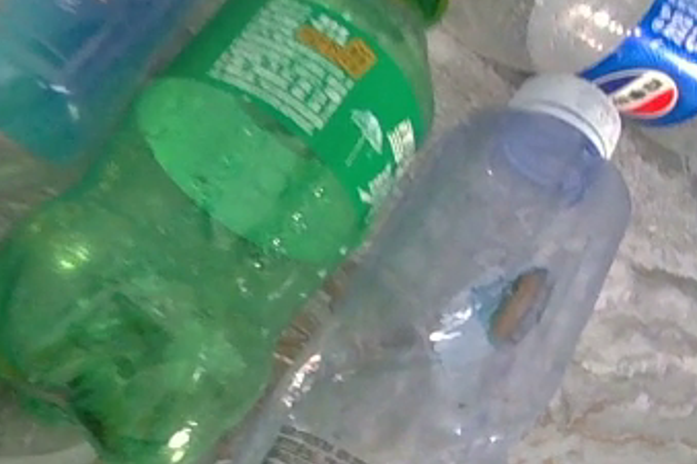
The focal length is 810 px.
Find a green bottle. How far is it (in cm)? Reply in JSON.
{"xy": [138, 302], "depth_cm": 14.6}
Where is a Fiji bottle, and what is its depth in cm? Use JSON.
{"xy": [23, 15], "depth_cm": 15.7}
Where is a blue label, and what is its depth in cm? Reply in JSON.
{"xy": [691, 50], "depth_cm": 22.9}
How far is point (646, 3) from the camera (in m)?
0.220
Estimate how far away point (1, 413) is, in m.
0.183
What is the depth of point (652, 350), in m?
0.255
